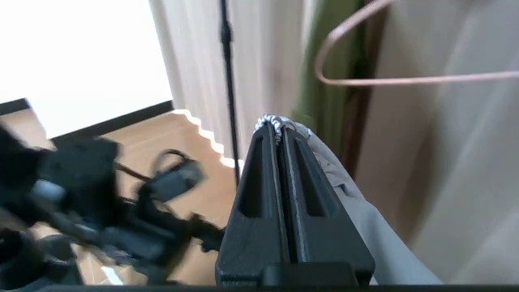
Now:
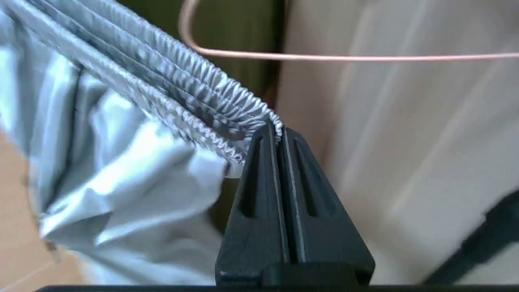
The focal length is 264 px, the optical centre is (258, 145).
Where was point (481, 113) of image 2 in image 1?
out of view
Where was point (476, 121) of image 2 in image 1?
out of view
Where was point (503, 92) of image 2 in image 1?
out of view
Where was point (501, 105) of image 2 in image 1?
out of view
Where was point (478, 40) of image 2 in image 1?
out of view
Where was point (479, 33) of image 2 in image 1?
out of view
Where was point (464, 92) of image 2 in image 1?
out of view
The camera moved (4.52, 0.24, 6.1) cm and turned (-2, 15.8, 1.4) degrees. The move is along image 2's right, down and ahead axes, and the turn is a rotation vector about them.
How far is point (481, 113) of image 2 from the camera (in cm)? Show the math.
Same point in image 1: out of view, so can't triangulate
Depth ≈ 34.3 cm
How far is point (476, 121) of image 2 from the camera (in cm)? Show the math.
Same point in image 1: out of view, so can't triangulate
Depth ≈ 34.9 cm
